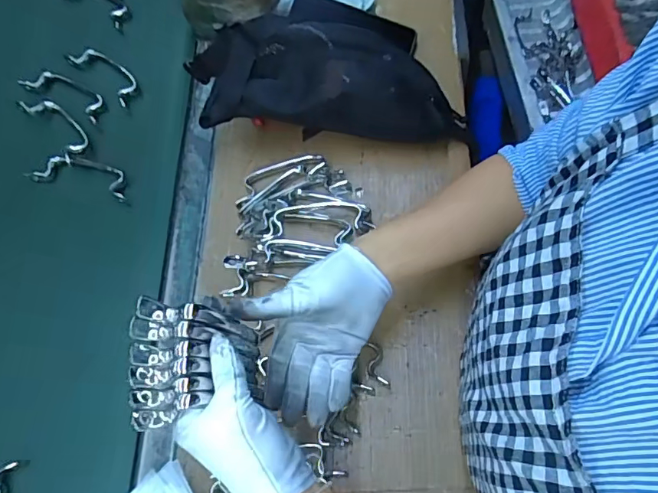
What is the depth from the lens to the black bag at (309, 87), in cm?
56.1
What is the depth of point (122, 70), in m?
0.621
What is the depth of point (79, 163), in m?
0.563
